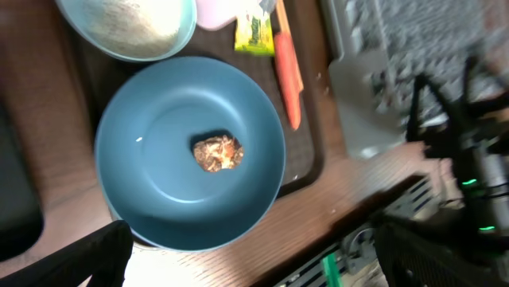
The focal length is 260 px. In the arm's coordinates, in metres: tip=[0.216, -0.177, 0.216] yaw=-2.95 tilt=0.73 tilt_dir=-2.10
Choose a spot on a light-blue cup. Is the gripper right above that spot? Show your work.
Light-blue cup: pixel (73, 11)
Where the gripper would land: (153, 185)
Offset right in the picture ≈ -0.081 m
Offset up in the picture ≈ 0.171 m
Picture right, in the arm's axes = (cos(yaw), sin(yaw)) = (cos(-2.95), sin(-2.95)) = (-0.982, -0.190)
Picture up, in the arm's axes = (-sin(yaw), cos(yaw)) = (0.190, -0.982)
Move = offset right × picture right + offset up × picture up = -0.081 × (-0.982, -0.190) + 0.171 × (0.190, -0.982) = (0.112, -0.153) m
Target = tip + move = (0.216, -0.177) + (0.112, -0.153) = (0.328, -0.330) m
Distance to move = √(0.112² + (-0.153)²) = 0.190 m
Lined up (within 0.02 m)? 0.190 ≥ 0.02, so no
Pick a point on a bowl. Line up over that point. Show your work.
Bowl: pixel (189, 100)
Where the gripper would land: (153, 185)
Offset right in the picture ≈ 0.035 m
Offset up in the picture ≈ 0.098 m
Picture right, in the arm's axes = (cos(yaw), sin(yaw)) = (cos(-2.95), sin(-2.95)) = (-0.982, -0.190)
Picture up, in the arm's axes = (-sin(yaw), cos(yaw)) = (0.190, -0.982)
Move = offset right × picture right + offset up × picture up = 0.035 × (-0.982, -0.190) + 0.098 × (0.190, -0.982) = (-0.016, -0.103) m
Target = tip + move = (0.216, -0.177) + (-0.016, -0.103) = (0.200, -0.280) m
Distance to move = √((-0.016)² + (-0.103)²) = 0.104 m
Lined up already (within 0.02 m)? 0.104 ≥ 0.02, so no
